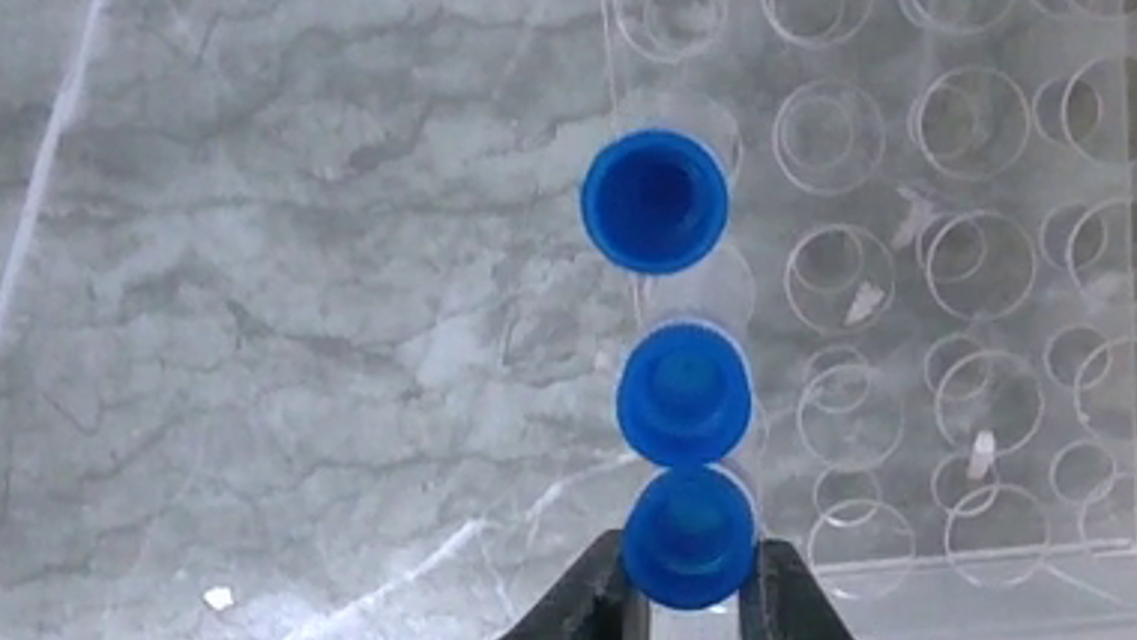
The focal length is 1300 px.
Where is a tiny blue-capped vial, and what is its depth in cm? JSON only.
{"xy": [653, 186], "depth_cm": 11.7}
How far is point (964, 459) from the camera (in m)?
0.211
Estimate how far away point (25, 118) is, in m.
0.200
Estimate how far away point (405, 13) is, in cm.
19.7
